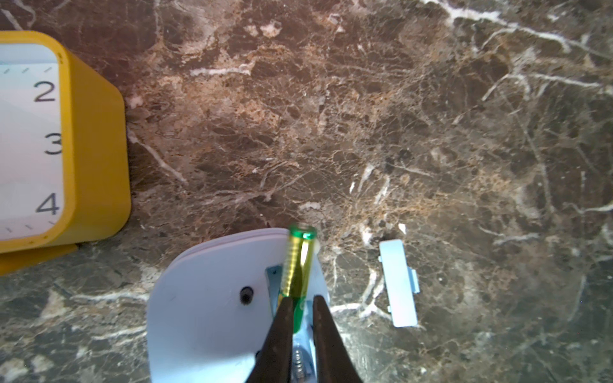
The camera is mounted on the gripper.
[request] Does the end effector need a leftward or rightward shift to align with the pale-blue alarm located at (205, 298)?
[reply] With the gripper as reference, the pale-blue alarm located at (205, 298) sits to the left.
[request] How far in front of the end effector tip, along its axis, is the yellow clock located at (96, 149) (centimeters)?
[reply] The yellow clock located at (96, 149) lies ahead of the gripper tips, along the gripper axis, by 4.8 centimeters.
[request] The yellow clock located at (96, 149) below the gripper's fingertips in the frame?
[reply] No.
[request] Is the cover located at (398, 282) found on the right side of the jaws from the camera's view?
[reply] Yes
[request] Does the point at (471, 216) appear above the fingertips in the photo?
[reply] Yes.
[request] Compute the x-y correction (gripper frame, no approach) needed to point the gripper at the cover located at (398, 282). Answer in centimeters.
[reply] The sideways and vertical offset from the gripper's axis to the cover located at (398, 282) is 7.1 centimeters to the right and 4.2 centimeters down.
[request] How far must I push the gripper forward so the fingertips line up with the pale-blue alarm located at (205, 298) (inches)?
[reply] The forward distance from the fingertips along the tool axis to the pale-blue alarm located at (205, 298) is 0.3 inches.
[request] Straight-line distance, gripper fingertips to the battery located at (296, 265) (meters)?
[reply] The battery located at (296, 265) lies roughly 0.017 meters from the fingertips.
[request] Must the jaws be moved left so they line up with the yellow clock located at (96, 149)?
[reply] Yes
